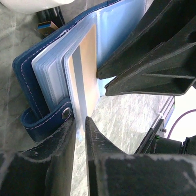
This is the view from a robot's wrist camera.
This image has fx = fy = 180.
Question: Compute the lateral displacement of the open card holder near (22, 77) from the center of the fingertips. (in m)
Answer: left 0.031 metres

